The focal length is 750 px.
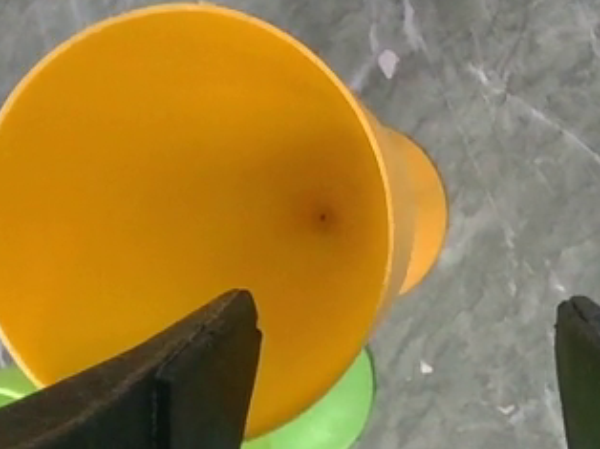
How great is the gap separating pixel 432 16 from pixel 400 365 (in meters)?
0.141

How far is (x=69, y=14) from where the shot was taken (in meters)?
0.343

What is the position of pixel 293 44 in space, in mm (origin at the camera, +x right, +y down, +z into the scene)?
(-1, -33, 140)

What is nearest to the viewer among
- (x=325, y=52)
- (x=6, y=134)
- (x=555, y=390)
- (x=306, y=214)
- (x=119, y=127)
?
(x=6, y=134)

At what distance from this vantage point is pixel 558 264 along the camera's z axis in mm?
281

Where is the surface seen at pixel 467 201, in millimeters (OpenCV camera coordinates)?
(66, -9, 291)

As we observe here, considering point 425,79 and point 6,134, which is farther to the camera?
point 425,79

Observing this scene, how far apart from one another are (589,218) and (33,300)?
0.656 ft

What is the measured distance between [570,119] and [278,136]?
0.127 m

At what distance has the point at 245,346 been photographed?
0.483ft

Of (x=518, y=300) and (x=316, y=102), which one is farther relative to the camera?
(x=518, y=300)

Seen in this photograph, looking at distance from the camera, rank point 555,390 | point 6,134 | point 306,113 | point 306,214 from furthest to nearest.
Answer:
point 555,390
point 306,214
point 306,113
point 6,134

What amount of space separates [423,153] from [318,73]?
15.1 cm

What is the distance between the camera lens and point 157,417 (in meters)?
0.104

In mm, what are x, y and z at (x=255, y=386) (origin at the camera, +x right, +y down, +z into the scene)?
(-9, 35, 169)

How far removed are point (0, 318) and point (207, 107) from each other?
68 mm

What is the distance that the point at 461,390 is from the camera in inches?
11.55

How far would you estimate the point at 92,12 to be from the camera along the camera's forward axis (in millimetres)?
340

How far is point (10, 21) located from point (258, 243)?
191mm

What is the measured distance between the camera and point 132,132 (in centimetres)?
18.4

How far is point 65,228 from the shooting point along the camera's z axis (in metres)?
0.175

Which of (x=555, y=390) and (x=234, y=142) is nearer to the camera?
(x=234, y=142)

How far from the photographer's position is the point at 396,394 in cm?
30.1
